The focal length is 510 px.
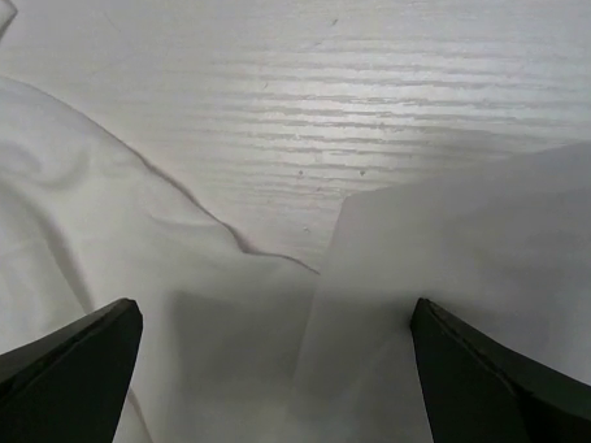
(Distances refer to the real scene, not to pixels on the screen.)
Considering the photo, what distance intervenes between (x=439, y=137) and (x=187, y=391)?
4.46 inches

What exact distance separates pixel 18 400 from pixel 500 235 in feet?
0.394

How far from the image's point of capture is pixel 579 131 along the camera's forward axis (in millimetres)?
132

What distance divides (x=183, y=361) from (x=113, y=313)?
0.046 metres

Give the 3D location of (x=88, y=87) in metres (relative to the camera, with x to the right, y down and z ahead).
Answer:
(-0.067, -0.043, 0.167)

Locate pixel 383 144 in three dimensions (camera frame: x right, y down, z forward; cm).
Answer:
(2.5, -2.1, 14.4)

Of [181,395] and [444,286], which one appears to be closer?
[444,286]

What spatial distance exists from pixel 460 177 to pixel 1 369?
0.117 metres

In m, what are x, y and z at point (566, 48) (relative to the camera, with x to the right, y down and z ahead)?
(0.069, -0.044, 0.131)

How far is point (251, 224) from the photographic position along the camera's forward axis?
157mm

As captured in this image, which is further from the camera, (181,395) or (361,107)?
(181,395)

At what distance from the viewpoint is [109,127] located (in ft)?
0.544

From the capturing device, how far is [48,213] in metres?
0.175

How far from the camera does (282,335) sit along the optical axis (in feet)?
0.515

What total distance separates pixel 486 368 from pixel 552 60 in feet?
0.278

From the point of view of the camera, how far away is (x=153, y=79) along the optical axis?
16.0 cm

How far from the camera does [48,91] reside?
0.171 metres

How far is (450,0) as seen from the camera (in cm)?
13.7

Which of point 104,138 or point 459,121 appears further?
point 104,138

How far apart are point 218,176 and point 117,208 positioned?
0.123 feet

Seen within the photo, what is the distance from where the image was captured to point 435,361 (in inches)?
5.00
